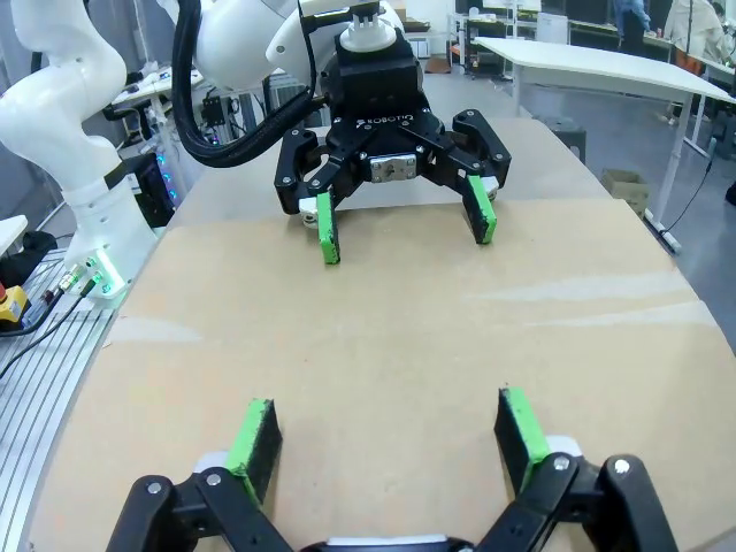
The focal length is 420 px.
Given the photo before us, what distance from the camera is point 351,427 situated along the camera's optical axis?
147mm

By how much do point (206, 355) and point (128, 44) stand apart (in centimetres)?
437.2

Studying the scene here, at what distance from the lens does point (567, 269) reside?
0.218 m

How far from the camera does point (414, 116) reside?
0.275 meters

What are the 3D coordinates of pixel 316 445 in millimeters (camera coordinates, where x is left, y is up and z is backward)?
(19, -58, -142)

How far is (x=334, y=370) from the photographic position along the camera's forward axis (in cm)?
16.7

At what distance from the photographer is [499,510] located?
0.117 m

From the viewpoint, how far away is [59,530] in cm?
10.7

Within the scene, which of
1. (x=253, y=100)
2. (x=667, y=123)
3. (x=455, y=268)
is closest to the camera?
(x=455, y=268)

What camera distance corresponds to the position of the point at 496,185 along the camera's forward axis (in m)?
0.246

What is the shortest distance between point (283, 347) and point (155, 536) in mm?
107

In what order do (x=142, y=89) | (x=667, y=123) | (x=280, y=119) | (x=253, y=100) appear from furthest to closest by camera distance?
(x=667, y=123) → (x=253, y=100) → (x=142, y=89) → (x=280, y=119)

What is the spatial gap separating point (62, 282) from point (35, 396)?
0.624 ft

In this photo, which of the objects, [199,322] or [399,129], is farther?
[399,129]

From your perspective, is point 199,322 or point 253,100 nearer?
point 199,322

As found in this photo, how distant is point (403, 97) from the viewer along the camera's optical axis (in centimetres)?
26.2

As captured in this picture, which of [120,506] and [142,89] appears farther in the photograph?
[142,89]

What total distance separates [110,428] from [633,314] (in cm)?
24.6

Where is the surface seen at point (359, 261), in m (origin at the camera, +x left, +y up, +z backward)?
(0.005, 0.014, -0.241)

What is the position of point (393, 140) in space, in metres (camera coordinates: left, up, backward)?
(-0.017, 0.096, -0.266)

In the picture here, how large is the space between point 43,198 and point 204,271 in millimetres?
3165

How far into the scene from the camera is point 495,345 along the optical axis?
17.1cm

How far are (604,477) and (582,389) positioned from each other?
6.7 cm
